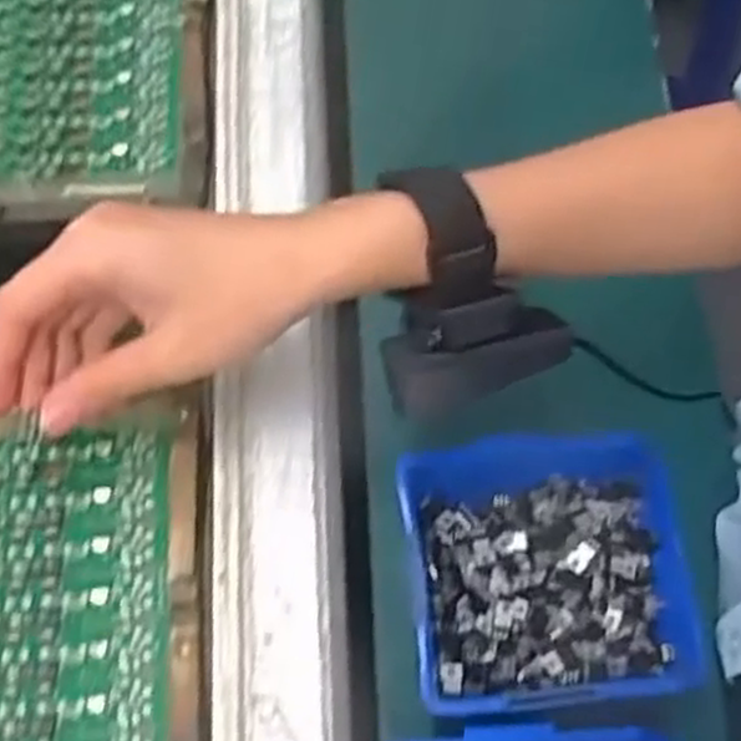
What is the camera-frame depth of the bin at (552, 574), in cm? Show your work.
Opposite edges: (412, 574), (692, 574)
Physical size across the view ~ 13.2 cm
Apparent size = 692 - 412 = 280 px
Focal length ~ 990 px
Distance from the camera = focal length * physical size / apparent size = 990 * 13.2 / 280 = 46.7 cm
